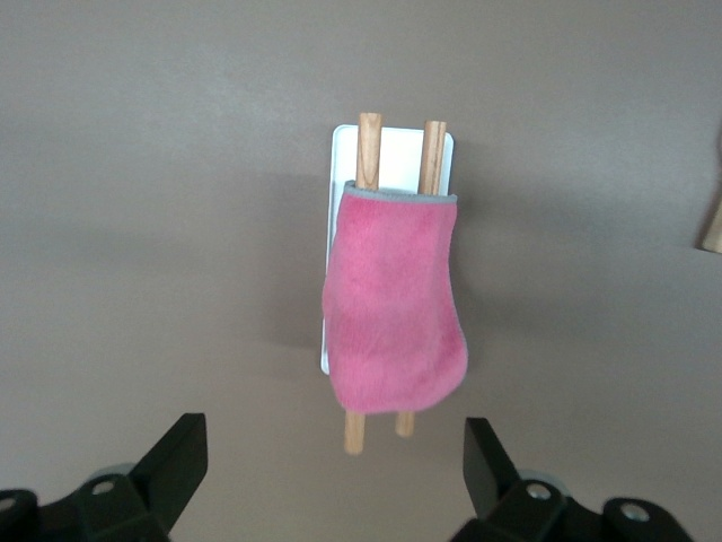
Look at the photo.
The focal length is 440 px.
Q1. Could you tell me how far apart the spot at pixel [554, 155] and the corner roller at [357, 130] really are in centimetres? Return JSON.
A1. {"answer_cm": null}

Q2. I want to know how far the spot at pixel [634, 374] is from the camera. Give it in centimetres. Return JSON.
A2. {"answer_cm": 44.3}

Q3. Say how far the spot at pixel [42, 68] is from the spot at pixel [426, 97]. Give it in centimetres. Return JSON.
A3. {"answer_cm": 34.4}

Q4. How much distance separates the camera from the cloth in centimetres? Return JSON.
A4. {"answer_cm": 30.1}

